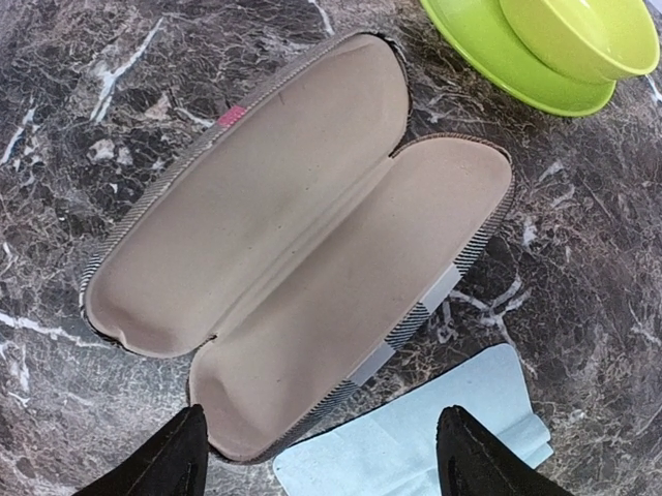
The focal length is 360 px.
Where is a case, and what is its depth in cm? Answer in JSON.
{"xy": [297, 245], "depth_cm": 14.1}
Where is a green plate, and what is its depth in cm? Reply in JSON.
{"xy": [474, 26], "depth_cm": 16.2}
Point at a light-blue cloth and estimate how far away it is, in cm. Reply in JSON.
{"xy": [383, 454], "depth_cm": 15.2}
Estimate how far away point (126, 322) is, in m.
0.114
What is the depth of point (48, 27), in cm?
15.2
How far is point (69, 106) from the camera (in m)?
0.151
